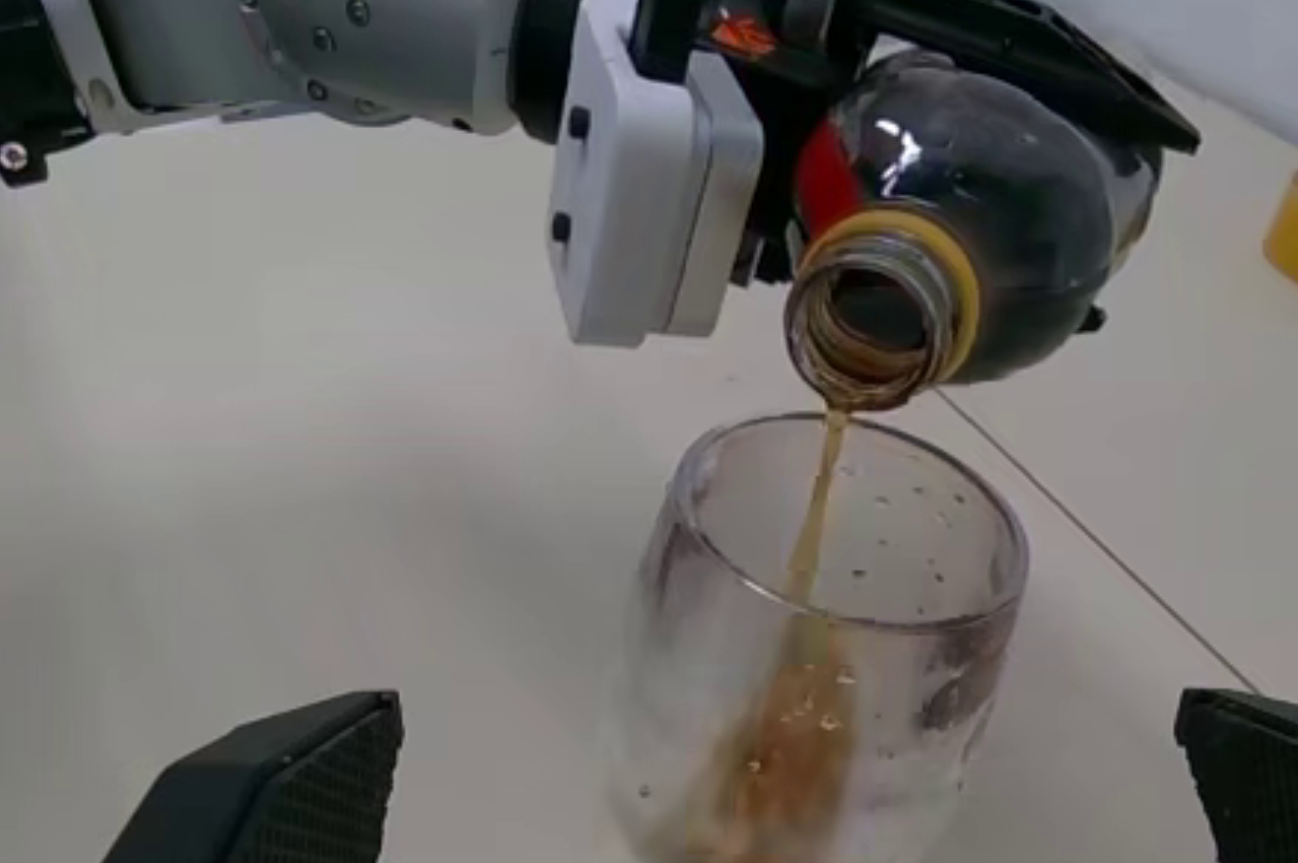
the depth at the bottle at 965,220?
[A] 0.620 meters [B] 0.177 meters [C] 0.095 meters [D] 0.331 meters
B
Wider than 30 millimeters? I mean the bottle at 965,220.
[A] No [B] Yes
B
